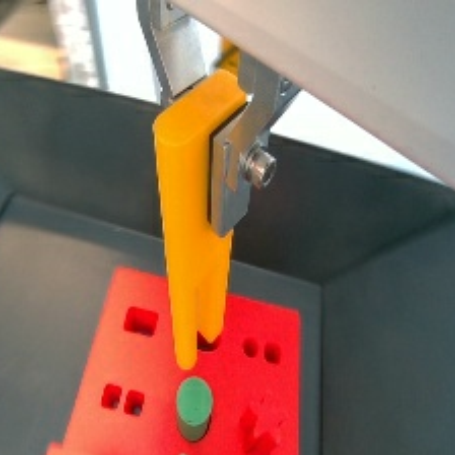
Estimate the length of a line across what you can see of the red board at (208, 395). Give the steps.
True size ≈ 23.1 cm
Edge pixels: (79, 393), (296, 397)
Size in pixels = √((296 - 79)² + (397 - 393)²) = 217 px
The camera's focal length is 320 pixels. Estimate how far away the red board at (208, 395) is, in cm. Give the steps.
Depth = focal length × true size / size in pixels = 320 × 23.1 / 217 = 34.1 cm
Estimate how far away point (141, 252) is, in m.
0.47
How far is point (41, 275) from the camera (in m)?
0.44
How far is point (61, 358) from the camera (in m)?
0.40
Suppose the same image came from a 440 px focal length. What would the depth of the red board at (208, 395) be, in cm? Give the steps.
Depth = focal length × true size / size in pixels = 440 × 23.1 / 217 = 46.8 cm
